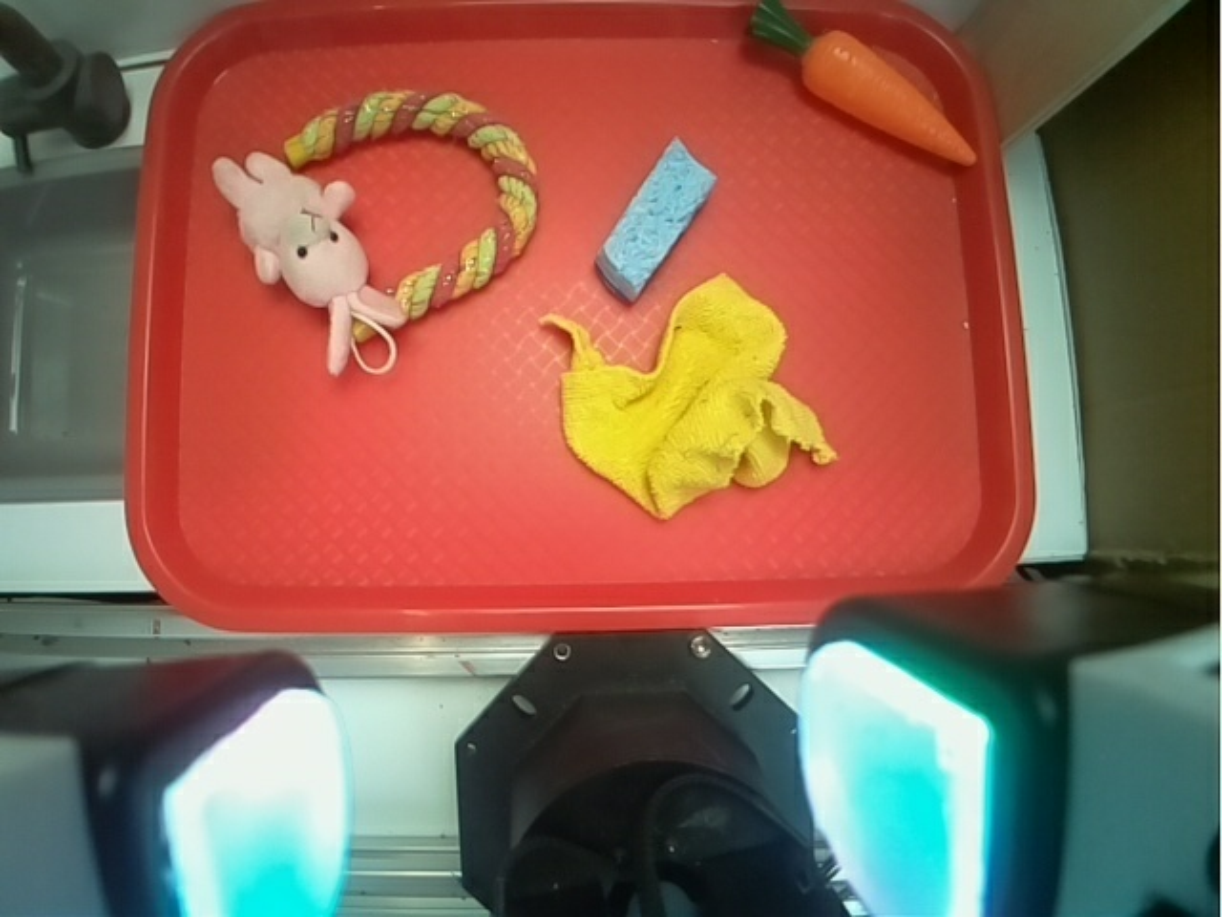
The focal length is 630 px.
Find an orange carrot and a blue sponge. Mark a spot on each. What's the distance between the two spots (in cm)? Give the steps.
Orange carrot: pixel (869, 81), depth ≈ 27.9 cm
Blue sponge: pixel (659, 214), depth ≈ 27.0 cm
Offset across the image ≈ 12.3 cm
Depth offset = 27.9 − 27.0 = 0.9 cm
Straight-line distance = √(offset across the image² + depth offset²) = √(12.3² + 0.9²) = 12.3 cm
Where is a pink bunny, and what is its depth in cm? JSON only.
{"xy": [308, 247], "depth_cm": 24.5}
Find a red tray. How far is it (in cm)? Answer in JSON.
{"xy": [575, 554], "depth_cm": 27.9}
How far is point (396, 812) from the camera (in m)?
0.272
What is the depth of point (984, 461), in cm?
28.5
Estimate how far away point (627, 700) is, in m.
0.253
